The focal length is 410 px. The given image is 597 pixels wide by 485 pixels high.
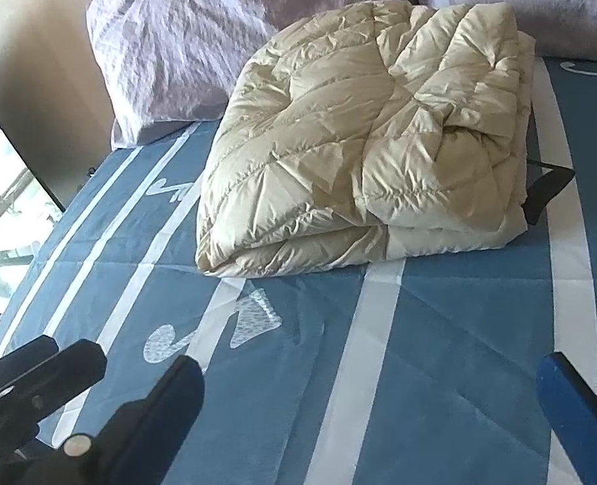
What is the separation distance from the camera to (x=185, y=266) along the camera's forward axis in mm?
392

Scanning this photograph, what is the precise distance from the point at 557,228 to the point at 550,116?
154 millimetres

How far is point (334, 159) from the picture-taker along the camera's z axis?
0.268 metres

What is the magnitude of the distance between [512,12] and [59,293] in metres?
0.606

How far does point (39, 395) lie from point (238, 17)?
1.727ft

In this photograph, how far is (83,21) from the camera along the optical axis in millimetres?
730

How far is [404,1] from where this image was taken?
37.5 centimetres

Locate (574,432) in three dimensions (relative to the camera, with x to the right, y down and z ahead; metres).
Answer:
(0.063, 0.046, 0.071)

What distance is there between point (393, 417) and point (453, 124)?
0.196 meters

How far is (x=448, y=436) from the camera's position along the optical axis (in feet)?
0.650

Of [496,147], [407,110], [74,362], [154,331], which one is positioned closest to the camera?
[74,362]

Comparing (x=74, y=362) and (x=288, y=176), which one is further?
(x=288, y=176)

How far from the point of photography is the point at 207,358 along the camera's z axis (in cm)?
30.5

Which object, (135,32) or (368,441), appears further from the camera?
(135,32)

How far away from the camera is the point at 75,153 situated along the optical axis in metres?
1.079

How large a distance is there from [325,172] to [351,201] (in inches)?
1.05

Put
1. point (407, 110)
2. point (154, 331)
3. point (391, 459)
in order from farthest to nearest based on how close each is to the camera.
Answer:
1. point (154, 331)
2. point (407, 110)
3. point (391, 459)

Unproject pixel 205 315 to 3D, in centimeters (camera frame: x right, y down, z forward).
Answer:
(-8.0, 6.1, 33.5)

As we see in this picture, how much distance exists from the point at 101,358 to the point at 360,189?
0.182 metres

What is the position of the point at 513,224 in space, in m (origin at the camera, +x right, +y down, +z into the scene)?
(0.144, -0.013, 0.245)

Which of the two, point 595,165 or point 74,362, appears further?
point 595,165

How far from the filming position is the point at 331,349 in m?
0.270

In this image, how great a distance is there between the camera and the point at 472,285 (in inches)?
10.08
